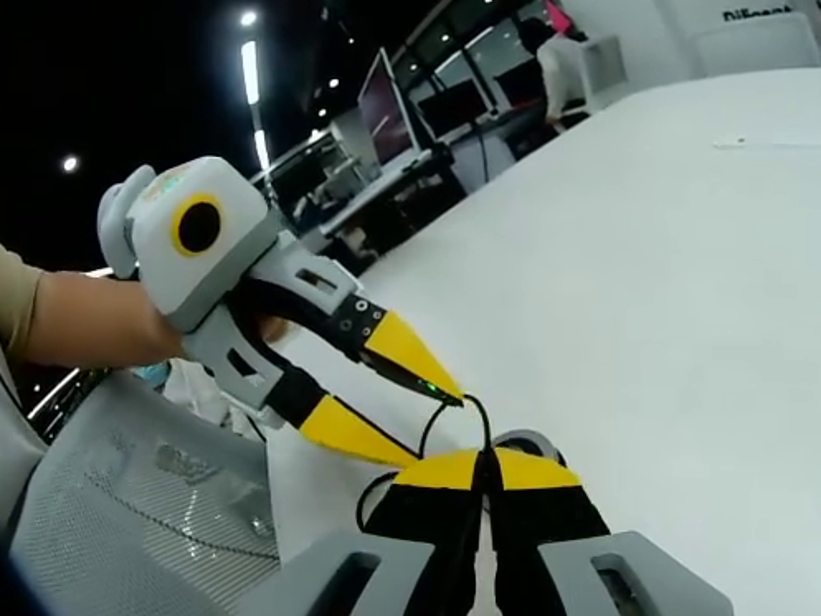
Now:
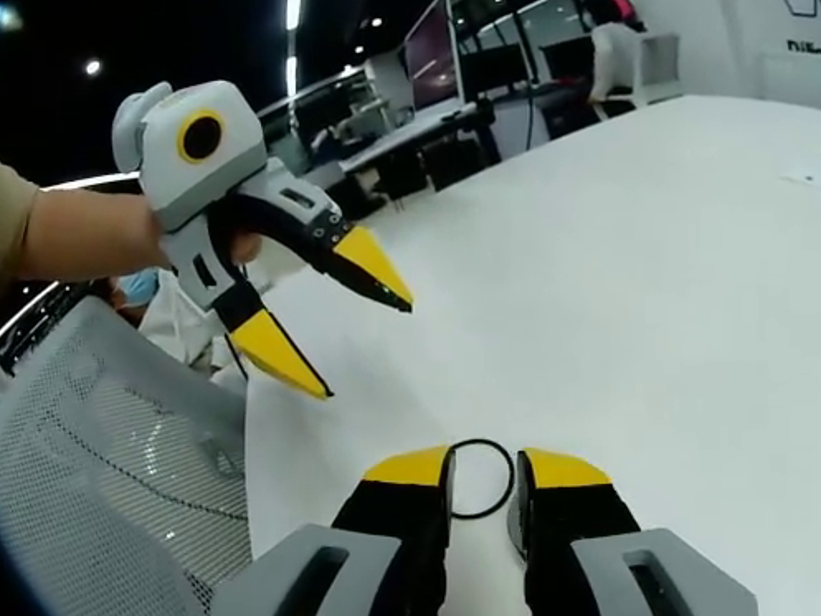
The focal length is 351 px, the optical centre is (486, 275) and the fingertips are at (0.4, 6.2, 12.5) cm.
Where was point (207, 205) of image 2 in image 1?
[222, 296]
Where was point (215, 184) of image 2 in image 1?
[225, 273]
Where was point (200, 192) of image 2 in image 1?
[211, 286]
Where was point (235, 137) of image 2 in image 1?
[236, 218]
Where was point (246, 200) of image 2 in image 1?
[263, 285]
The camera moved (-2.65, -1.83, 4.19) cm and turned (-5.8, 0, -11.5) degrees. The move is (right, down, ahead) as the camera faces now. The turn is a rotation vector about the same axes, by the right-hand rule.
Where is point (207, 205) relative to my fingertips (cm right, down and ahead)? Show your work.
In image 1: (222, 296)
Lens distortion: too large to triangulate
Depth ≈ 14.6 cm
Right of the camera ≈ -15.5 cm
Down from the camera ≈ -3.9 cm
From the fingertips = (right, down, depth) − fingertips = (-15.5, -3.9, 14.6) − (0.4, 6.2, 12.5) = (-15.9, -10.1, 2.1) cm
Would closing now pinch that exact spot? no
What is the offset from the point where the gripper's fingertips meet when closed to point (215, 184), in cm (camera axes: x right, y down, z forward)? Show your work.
In image 1: (225, 273)
Lens distortion: too large to triangulate
Depth ≈ 14.3 cm
Right of the camera ≈ -14.7 cm
Down from the camera ≈ -5.0 cm
From the fingertips = (right, down, depth) − fingertips = (-14.7, -5.0, 14.3) − (0.4, 6.2, 12.5) = (-15.1, -11.2, 1.8) cm
Would closing now pinch that exact spot? no
